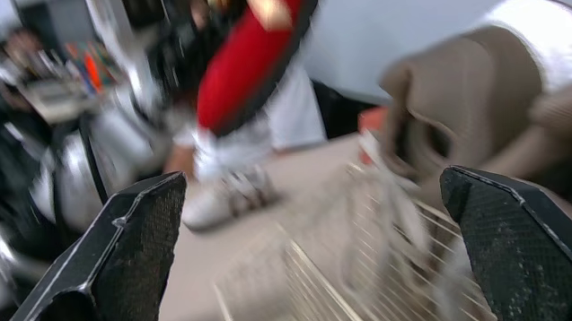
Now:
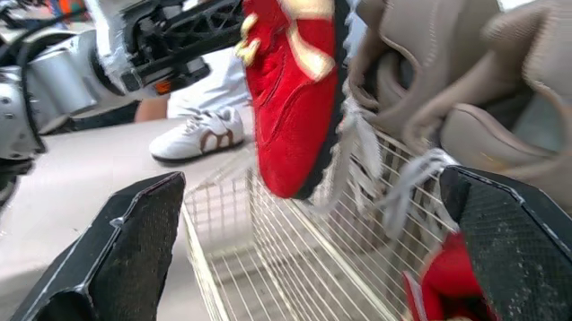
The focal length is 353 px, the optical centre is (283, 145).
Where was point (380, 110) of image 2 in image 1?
[419, 180]
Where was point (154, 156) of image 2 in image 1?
[186, 225]
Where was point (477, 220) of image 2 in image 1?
on the gripper
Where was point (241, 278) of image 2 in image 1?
out of view
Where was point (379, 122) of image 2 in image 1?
[421, 194]
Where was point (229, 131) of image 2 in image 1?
[258, 191]
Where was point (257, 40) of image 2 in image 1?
moved
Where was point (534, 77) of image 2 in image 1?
out of view
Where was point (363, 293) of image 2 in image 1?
out of view
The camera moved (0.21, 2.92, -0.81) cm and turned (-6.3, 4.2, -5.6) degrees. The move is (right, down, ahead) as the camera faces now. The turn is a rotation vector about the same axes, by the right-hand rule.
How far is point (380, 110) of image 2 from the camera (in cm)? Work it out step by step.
Same point in image 1: (419, 180)
Lens distortion: small
Without the rotation = (419, 180) rotated by (6.3, -4.2, 5.6) degrees = (387, 152)
Parallax in y = 152 − 110 = 42 px
Pixels from centre = 152 − 145 = 7 px
Depth = (focal length × move down − pixels from centre × move ahead) ÷ parallax = (353 × 2.92 − 7 × (-0.81)) ÷ 42 = (1030.76 − (-5.67)) ÷ 42 = 1036.43 ÷ 42 = 24.7 cm
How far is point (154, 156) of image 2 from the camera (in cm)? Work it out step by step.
Same point in image 1: (186, 225)
Lens distortion: small
Without the rotation = (186, 225) rotated by (6.3, -4.2, 5.6) degrees = (154, 175)
Parallax in y = 175 − 156 = 19 px
Pixels from centre = 175 − 145 = 30 px
Depth = (focal length × move down − pixels from centre × move ahead) ÷ parallax = (353 × 2.92 − 30 × (-0.81)) ÷ 19 = (1030.76 − (-24.3)) ÷ 19 = 1055.06 ÷ 19 = 55.5 cm
